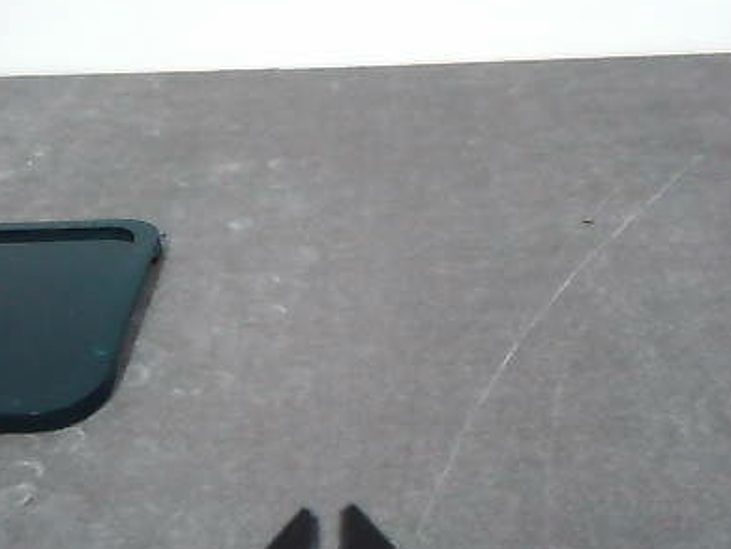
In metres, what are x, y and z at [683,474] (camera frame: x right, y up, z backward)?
(0.108, -0.069, -0.292)

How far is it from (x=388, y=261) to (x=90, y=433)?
0.568ft

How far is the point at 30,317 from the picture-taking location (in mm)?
370

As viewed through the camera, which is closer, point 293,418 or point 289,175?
point 293,418

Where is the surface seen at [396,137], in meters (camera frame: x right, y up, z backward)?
(0.020, 0.090, -0.564)

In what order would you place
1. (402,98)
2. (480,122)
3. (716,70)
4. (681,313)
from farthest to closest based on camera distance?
(716,70), (402,98), (480,122), (681,313)

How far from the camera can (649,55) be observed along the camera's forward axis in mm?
704

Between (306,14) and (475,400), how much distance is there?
43.7 centimetres

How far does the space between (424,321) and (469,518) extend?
0.385 ft

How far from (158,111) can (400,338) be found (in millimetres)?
332

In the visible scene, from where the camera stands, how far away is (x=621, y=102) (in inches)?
24.25

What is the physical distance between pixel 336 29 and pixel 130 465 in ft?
1.542

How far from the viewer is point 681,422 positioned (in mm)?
316

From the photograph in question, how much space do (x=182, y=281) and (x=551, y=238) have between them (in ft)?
0.618

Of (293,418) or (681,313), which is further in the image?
(681,313)

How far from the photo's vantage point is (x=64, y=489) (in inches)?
11.19

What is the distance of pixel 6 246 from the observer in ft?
1.408

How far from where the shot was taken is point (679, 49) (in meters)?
0.702

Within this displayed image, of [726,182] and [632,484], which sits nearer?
[632,484]

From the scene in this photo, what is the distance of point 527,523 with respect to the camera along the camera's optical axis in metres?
0.272

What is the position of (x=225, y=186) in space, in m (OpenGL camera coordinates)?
(-0.083, 0.052, -0.501)

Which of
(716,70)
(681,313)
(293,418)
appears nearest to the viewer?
(293,418)

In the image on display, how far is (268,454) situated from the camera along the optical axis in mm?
300
